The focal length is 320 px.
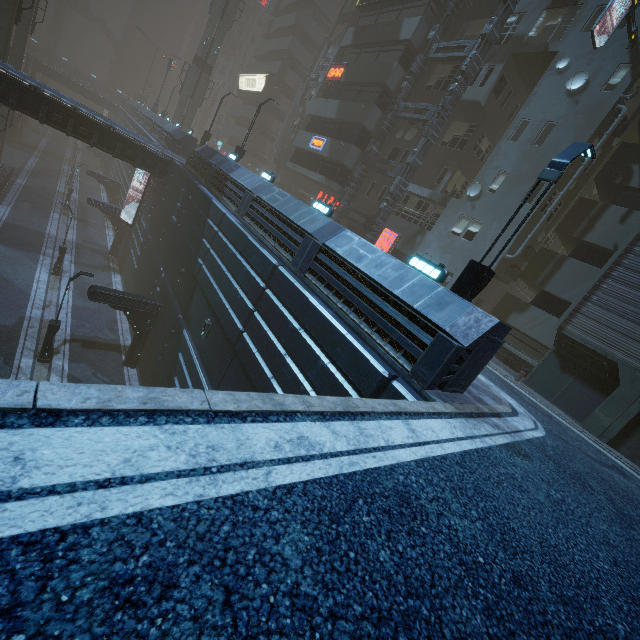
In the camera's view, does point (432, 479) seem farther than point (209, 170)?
No

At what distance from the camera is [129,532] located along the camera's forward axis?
1.81 m

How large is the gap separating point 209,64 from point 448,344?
4703 cm

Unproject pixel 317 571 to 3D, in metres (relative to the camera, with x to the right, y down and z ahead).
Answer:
(-0.02, 1.71, 2.18)

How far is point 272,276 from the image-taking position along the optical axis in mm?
11344

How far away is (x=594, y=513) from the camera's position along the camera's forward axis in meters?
5.71

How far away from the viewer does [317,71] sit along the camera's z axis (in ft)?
109

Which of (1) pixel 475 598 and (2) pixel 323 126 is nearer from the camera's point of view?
(1) pixel 475 598

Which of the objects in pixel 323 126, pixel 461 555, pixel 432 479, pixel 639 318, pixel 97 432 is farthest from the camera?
pixel 323 126

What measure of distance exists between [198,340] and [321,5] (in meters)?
47.7

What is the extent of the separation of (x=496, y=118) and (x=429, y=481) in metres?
26.8

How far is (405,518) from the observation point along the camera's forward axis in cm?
308

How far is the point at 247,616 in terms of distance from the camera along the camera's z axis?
1.76 metres

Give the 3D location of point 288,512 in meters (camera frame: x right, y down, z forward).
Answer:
(-0.24, 1.48, 2.46)

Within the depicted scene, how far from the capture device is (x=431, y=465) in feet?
13.8

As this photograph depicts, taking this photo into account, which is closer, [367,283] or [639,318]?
[367,283]

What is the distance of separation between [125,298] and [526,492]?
1945cm

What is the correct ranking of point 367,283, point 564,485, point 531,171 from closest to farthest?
point 564,485, point 367,283, point 531,171

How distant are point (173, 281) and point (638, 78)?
26204mm

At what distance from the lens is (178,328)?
54.1 ft

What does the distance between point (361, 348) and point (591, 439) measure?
10.8m

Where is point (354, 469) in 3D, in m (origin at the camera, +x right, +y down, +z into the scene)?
(0.36, 1.55, 3.32)

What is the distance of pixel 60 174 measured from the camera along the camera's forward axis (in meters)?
46.7
